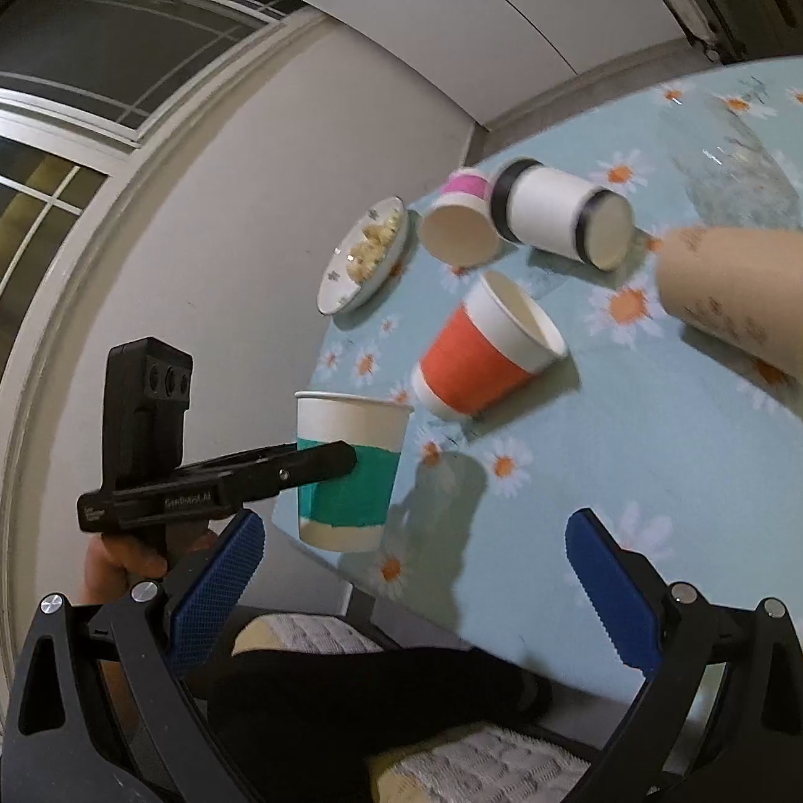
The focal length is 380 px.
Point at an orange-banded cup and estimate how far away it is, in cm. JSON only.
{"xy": [500, 338], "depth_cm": 21.0}
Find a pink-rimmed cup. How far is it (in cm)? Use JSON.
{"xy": [458, 232], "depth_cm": 31.1}
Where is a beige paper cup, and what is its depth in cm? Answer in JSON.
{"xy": [709, 283], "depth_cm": 12.2}
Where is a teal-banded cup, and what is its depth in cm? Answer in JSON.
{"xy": [345, 511], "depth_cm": 20.7}
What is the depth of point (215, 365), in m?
0.714
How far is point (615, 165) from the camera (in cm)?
24.0
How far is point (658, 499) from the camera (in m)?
0.160
